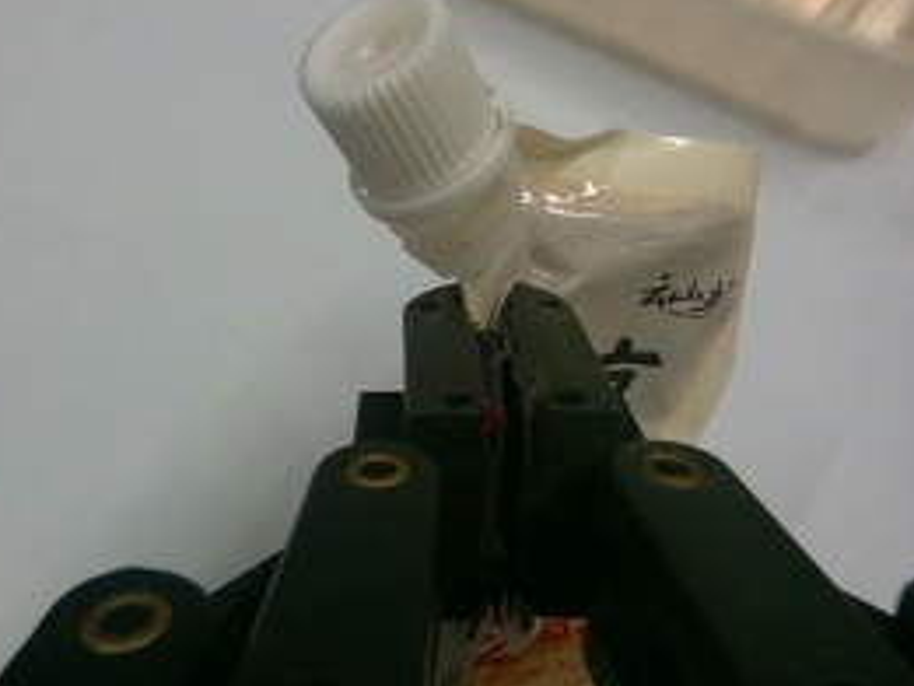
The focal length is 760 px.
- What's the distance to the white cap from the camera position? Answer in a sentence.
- In this image, the depth of the white cap is roughly 0.09 m.
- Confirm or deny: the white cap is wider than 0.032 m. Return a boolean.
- False
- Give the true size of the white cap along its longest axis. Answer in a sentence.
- Tip to tip, the white cap measures about 0.04 m.
